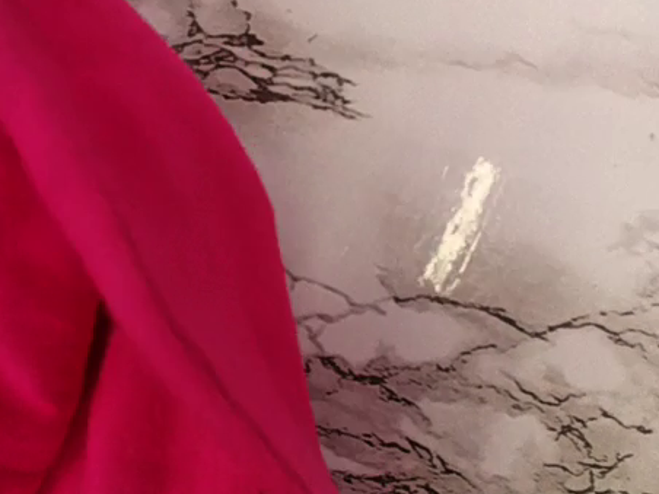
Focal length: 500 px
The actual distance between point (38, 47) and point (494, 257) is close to 5.6 inches.
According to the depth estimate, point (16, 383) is 5.1 inches from the camera.
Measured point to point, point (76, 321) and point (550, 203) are 5.1 inches apart.
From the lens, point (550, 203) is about 4.4 inches away.
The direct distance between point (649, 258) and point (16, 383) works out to 7.1 inches.
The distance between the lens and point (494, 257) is 4.5 inches.
